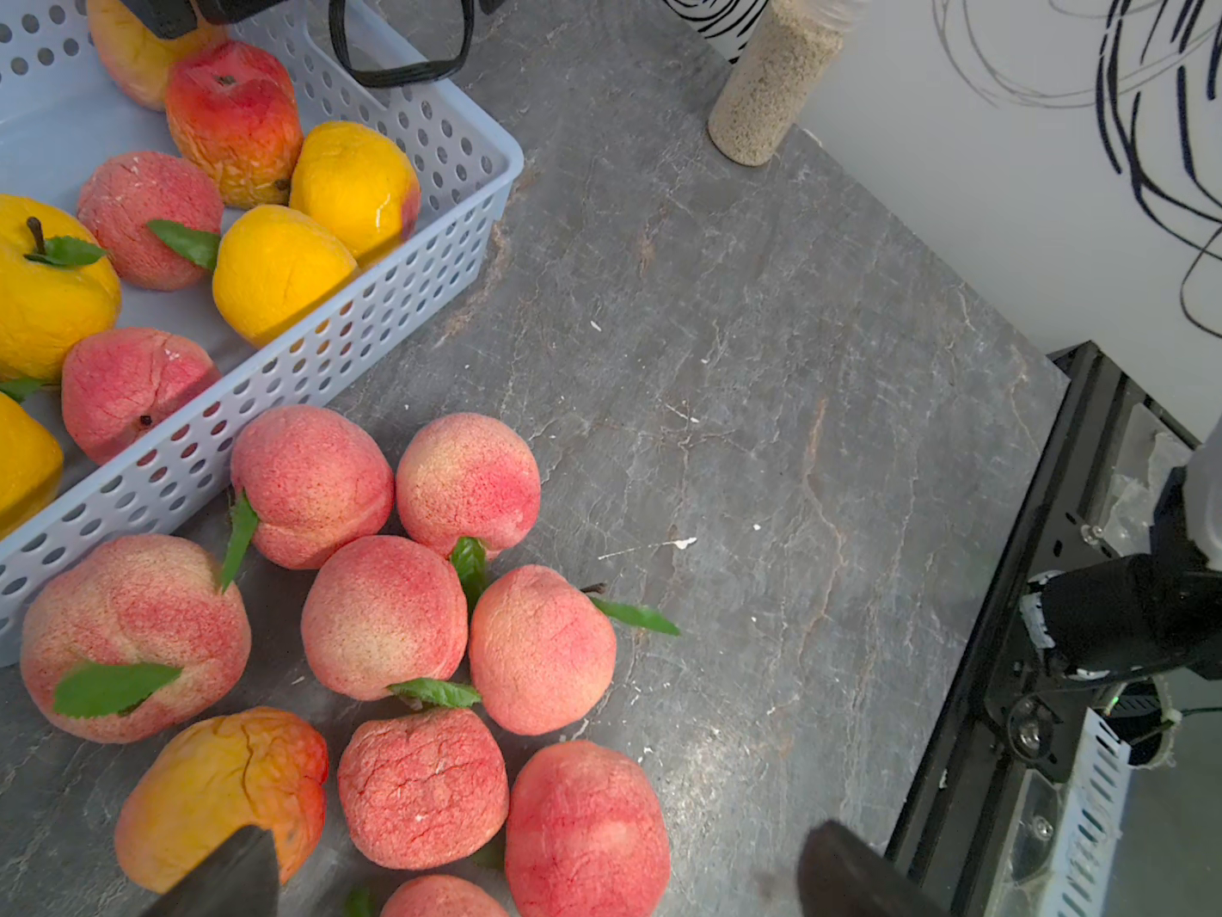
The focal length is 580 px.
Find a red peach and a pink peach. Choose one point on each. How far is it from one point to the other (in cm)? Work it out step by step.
Red peach: at (590, 862), depth ~ 22.1 cm
Pink peach: at (310, 467), depth ~ 24.0 cm
Offset in the image plane ~ 18.3 cm
Depth offset = 24.0 - 22.1 = 1.9 cm
Distance = sqrt(offset in the image plane**2 + depth offset**2) = sqrt(18.3**2 + 1.9**2) = 18.4 cm
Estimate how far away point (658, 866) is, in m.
0.230
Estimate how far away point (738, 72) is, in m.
0.458
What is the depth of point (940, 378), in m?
0.475
